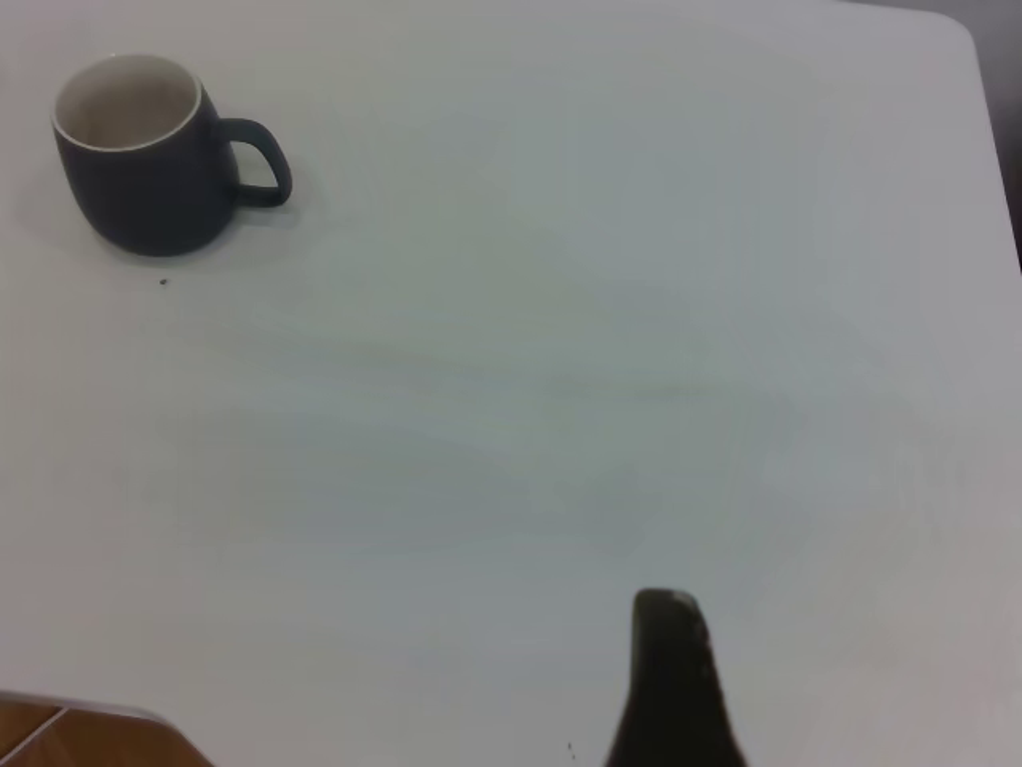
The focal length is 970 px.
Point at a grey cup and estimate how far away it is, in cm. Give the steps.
Position in the image: (144, 158)
Edge pixels: (74, 195), (219, 117)
Span in the image = √((219 - 74)² + (195 - 117)²) = 165 px
True span ≈ 9.3 cm
Depth = focal length · true span / span in the image = 970 · 9.3 / 165 = 54.7 cm
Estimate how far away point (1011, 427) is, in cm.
53.6
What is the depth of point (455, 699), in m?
0.46
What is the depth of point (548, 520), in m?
0.50
